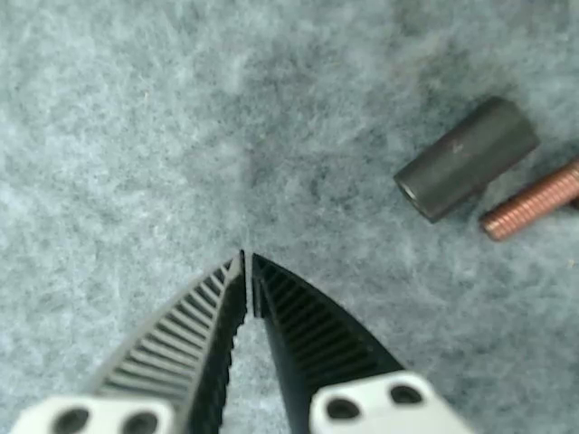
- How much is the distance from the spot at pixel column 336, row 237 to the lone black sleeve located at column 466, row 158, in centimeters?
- ~4.4 centimeters
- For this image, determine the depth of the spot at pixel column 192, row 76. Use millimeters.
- ~117 millimeters
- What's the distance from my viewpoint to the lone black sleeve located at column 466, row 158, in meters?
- ~0.106 meters
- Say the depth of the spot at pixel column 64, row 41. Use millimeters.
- ~115 millimeters
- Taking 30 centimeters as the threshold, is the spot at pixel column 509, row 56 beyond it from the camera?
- No
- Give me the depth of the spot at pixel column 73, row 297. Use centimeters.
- ~13.7 centimeters
